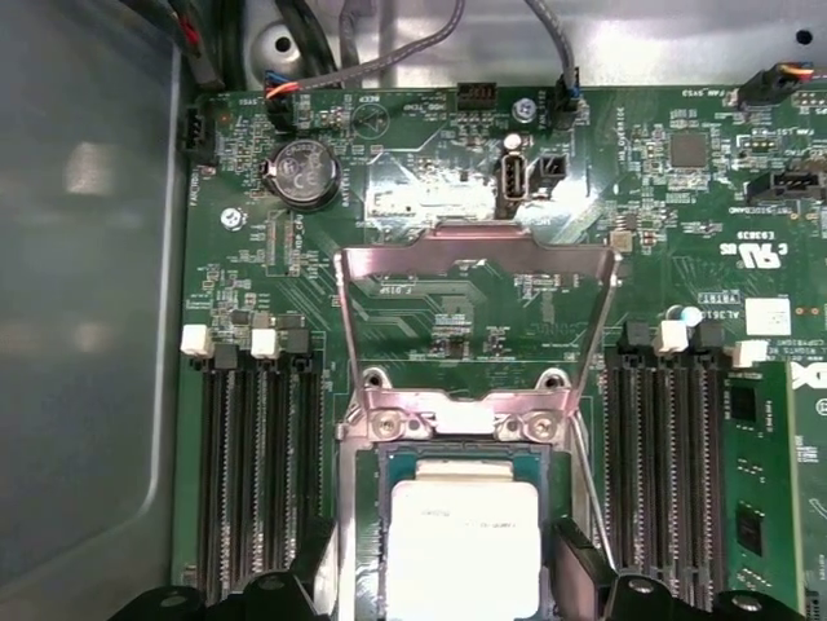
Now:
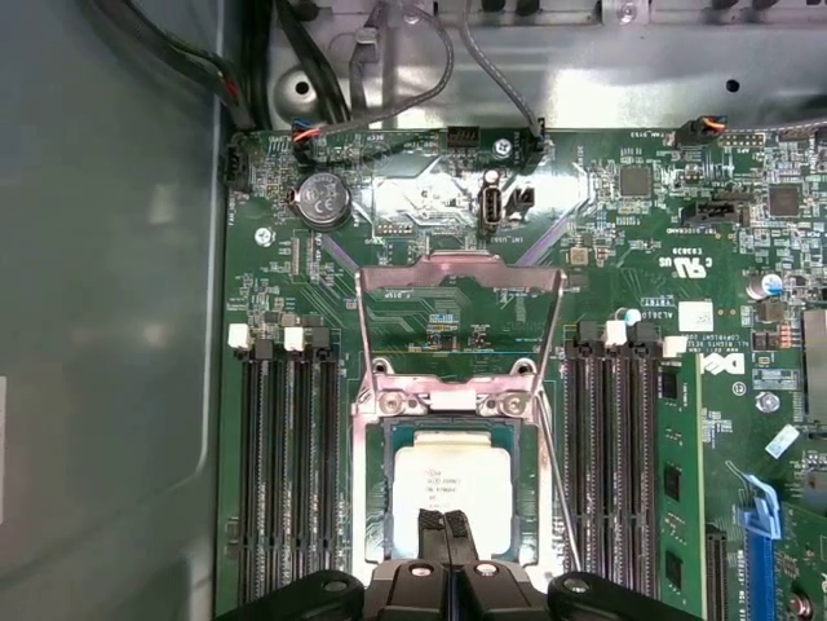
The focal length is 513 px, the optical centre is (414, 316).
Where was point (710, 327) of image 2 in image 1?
[786, 330]
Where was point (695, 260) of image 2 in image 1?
[766, 246]
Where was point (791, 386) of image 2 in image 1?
out of view
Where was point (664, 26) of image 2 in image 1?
out of view
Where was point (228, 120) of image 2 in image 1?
[190, 78]
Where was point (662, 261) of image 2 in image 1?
[724, 248]
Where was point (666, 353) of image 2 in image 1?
[737, 363]
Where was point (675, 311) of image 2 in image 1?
[741, 309]
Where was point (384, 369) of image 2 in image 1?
[379, 382]
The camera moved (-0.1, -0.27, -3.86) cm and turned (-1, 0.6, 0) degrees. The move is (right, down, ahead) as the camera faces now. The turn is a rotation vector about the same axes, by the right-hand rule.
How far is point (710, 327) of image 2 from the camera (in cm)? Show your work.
Match in image 1: (786, 330)
Lens distortion: small
Without the rotation = (786, 330) rotated by (1, -0.6, 0) degrees = (778, 321)
Disparity in x = 778 − 710 = 68 px
Pixels from centre = 778 − 414 = 364 px
Depth = (focal length × move right − pixels from centre × move ahead) / disparity = (513 × (-0.1) − 364 × (-3.86)) / 68 = (-51.3 − (-1405.04)) / 68 = 1353.74 / 68 = 19.9 cm
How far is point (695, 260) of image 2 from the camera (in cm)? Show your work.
Match in image 1: (766, 246)
Lens distortion: small
Without the rotation = (766, 246) rotated by (1, -0.6, 0) degrees = (759, 237)
Disparity in x = 759 − 695 = 64 px
Pixels from centre = 759 − 414 = 345 px
Depth = (focal length × move right − pixels from centre × move ahead) / disparity = (513 × (-0.1) − 345 × (-3.86)) / 64 = (-51.3 − (-1331.7)) / 64 = 1280.4 / 64 = 20.0 cm
